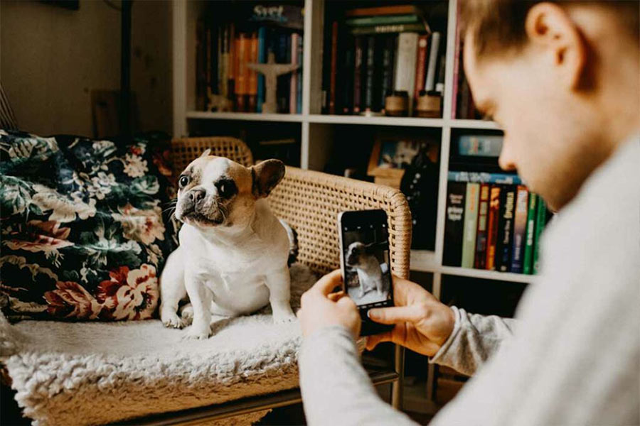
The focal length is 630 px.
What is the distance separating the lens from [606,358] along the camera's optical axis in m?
0.38

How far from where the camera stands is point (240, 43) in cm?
188

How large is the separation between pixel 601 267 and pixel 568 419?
96 millimetres

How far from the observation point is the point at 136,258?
133 centimetres

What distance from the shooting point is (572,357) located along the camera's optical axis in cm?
39

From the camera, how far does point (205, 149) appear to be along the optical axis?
63.6 inches

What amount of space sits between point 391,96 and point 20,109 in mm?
1009

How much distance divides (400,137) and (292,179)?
51cm

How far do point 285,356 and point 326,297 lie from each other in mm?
340

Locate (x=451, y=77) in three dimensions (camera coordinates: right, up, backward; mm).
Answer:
(344, 353, -1643)

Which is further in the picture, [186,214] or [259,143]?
[259,143]

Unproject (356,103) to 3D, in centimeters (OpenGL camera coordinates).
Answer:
(11, 32, -185)

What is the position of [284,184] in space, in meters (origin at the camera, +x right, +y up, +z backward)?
(-0.09, 0.07, -1.57)

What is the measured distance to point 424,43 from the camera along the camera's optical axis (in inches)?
69.5

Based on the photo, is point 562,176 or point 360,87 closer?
point 562,176

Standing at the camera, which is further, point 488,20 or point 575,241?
point 488,20

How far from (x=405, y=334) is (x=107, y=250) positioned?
70cm

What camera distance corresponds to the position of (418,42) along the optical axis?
69.7 inches

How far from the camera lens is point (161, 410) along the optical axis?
1.00 meters

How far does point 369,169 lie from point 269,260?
714 mm

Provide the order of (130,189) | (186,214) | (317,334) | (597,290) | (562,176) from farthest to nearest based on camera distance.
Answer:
(130,189) → (186,214) → (317,334) → (562,176) → (597,290)

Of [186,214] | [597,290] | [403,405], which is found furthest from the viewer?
[403,405]

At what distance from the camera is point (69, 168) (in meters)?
1.34
